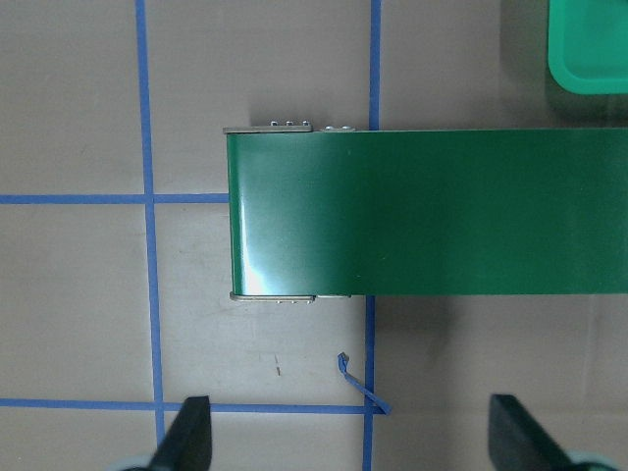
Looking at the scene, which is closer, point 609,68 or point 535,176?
point 535,176

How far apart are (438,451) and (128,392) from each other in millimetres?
364

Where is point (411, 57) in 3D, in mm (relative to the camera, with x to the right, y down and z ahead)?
(95, -182, 464)

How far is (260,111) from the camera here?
47.7cm

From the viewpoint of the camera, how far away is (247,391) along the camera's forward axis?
0.519m

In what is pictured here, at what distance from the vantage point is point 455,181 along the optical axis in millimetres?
407

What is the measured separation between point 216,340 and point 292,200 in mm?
202

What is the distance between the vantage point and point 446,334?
1.645 ft

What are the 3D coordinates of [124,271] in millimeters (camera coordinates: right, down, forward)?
(-216, 41, 505)

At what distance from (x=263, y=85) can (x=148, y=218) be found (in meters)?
0.189

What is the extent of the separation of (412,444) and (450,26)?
1.494 feet

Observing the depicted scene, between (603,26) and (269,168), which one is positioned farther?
(603,26)

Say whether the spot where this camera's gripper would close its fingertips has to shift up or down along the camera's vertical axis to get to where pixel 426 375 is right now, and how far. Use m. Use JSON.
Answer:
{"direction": "down", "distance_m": 0.099}

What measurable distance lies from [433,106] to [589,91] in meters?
0.146

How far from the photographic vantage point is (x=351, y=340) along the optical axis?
19.93 inches

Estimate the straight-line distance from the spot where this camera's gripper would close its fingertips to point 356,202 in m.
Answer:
0.268

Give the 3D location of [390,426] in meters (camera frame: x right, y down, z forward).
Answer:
(0.082, 0.219, 0.518)

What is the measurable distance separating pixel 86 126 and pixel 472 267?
42.1cm

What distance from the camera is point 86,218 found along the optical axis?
49.8cm

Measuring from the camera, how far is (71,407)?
529 millimetres

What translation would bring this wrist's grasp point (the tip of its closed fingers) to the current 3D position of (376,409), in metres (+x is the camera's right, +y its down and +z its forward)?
(0.054, 0.140, 0.354)

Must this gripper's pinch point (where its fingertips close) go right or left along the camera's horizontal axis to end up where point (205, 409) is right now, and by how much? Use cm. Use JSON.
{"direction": "left", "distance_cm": 4.6}

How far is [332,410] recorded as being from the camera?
1.698 ft

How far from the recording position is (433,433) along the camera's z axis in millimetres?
517

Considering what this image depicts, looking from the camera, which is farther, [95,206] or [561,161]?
[95,206]
